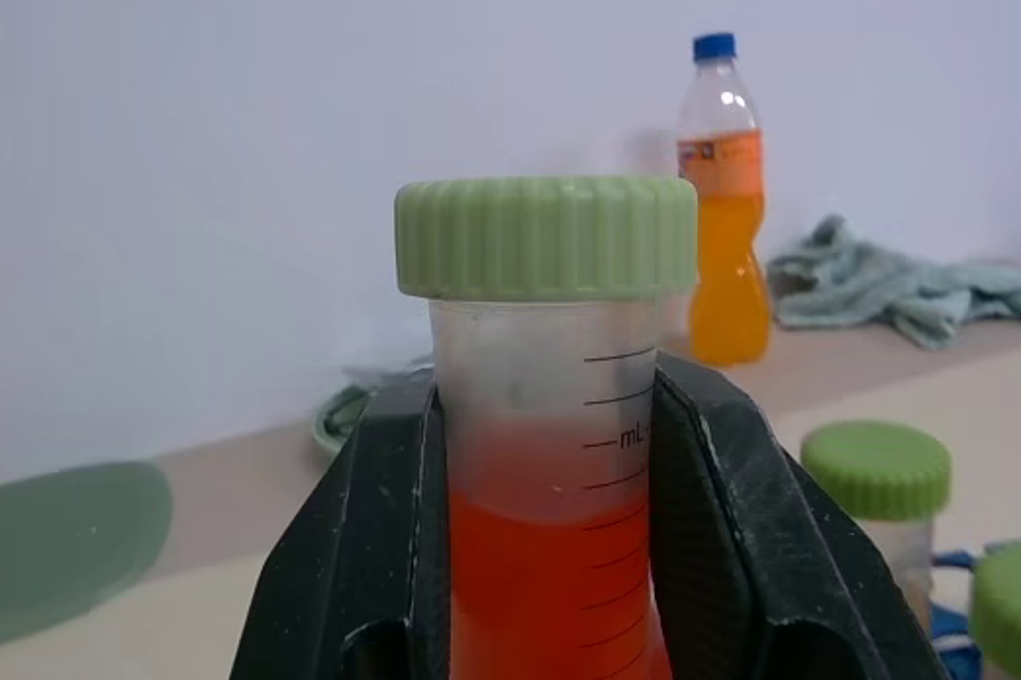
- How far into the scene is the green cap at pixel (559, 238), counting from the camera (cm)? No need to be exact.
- 7 centimeters
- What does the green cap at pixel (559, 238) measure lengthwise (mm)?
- 32 millimeters
